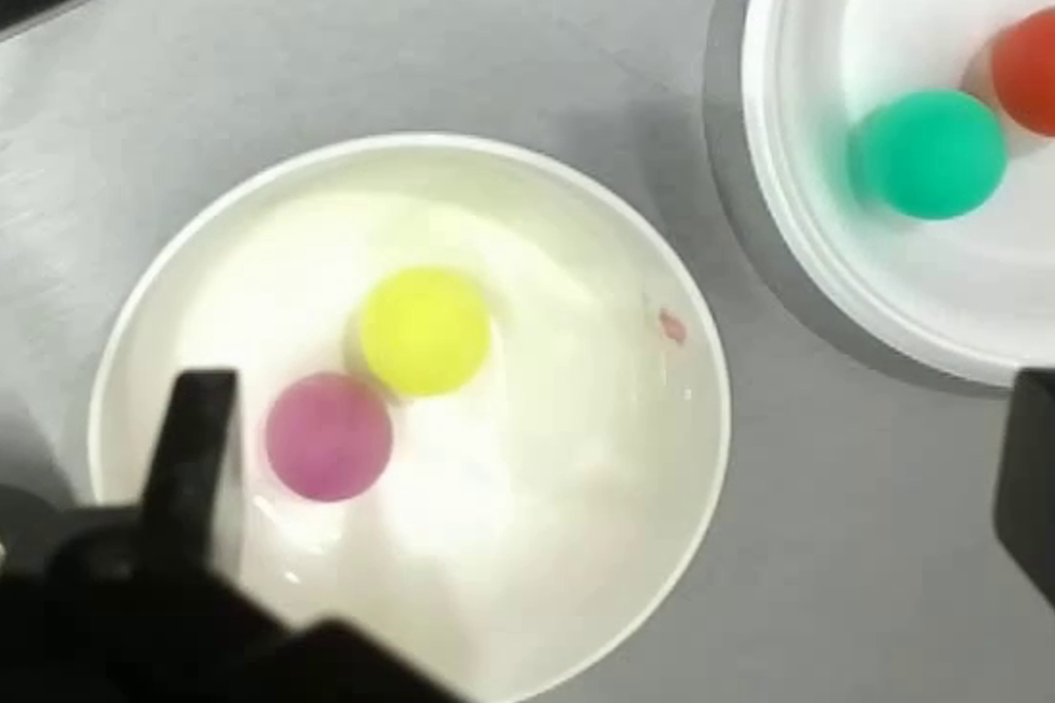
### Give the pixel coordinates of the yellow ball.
(424, 330)

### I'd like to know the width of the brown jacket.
No brown jacket in view, so I can't say.

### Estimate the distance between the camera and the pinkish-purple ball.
Around 0.429 meters.

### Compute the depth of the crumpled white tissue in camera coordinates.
This image doesn't seem to have a crumpled white tissue in it.

